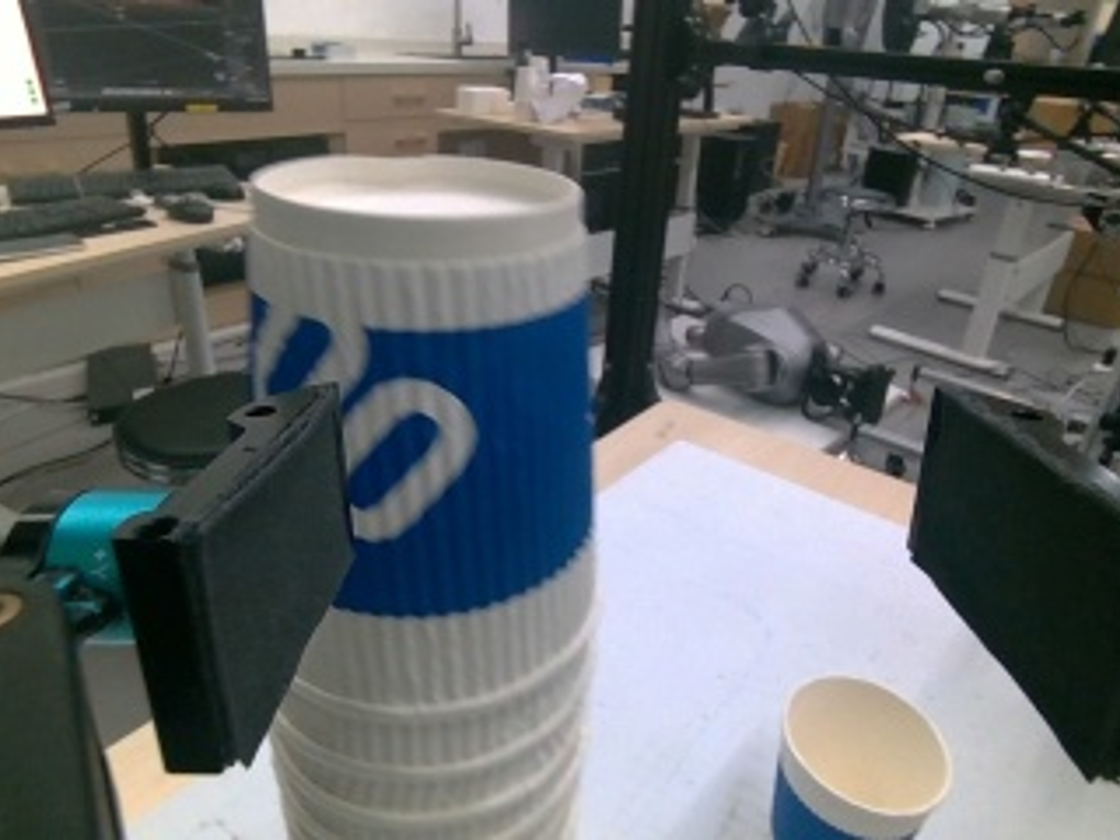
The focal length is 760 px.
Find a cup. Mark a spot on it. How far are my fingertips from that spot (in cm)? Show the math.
Where the fingertips would meet: at (628, 469), depth: about 11.4 cm
Cup: at (866, 761), depth: about 37.7 cm
Ahead = object depth - fingertip depth = 37.7 - 11.4 = 26.3 cm
Right of the fingertips: about 14.1 cm
Down from the fingertips: about 16.4 cm
Total distance = sqrt(ahead^2 + right^2 + down^2) = sqrt(26.3^2 + 14.1^2 + 16.4^2) = 34.1 cm
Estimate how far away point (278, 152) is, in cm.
254.9
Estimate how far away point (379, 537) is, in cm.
13.3
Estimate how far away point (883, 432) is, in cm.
204.6
